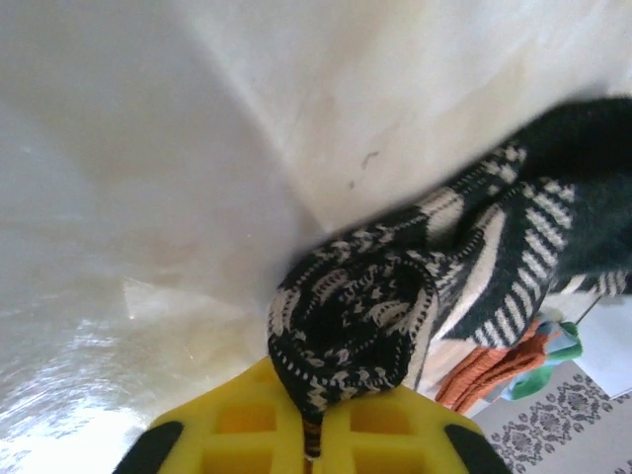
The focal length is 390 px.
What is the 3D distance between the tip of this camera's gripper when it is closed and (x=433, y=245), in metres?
0.044

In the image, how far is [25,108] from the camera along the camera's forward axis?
0.040 meters

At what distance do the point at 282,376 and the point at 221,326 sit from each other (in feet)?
0.070

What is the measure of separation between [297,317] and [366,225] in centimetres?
2.6

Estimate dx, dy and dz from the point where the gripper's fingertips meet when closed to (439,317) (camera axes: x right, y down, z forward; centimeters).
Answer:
(3.2, -1.5, 0.5)

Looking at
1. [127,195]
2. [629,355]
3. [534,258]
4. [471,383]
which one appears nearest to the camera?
[127,195]

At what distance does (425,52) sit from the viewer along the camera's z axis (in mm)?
61

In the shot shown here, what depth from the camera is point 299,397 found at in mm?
69

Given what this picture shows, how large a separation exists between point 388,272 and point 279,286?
2.3 cm

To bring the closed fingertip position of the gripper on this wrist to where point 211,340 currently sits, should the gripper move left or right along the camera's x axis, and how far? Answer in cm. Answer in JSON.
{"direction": "left", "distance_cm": 2.3}

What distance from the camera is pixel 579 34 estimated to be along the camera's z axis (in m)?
0.077

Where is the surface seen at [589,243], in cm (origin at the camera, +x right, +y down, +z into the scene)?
(7.6, 0.1, 10.4)

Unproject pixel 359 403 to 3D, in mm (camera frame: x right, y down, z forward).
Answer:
(9, 30, 72)

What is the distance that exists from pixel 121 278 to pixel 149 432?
0.025 meters

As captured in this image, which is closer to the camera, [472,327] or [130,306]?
[130,306]

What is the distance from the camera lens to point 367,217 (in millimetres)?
85

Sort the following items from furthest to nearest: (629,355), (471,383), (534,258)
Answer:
(629,355) → (471,383) → (534,258)

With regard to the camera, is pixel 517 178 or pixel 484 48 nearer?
pixel 484 48

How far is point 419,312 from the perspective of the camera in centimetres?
7.9

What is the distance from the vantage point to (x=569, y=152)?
0.096m

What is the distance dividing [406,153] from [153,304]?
0.055m

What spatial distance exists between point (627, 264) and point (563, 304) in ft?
0.737

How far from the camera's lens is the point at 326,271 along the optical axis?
0.081 meters

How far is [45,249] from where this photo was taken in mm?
52

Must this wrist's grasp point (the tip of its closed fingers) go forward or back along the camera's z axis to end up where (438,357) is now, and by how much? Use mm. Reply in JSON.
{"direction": "forward", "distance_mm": 119}

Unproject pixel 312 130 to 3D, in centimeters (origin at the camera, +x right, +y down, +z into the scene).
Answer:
(0.0, -1.7, 6.1)
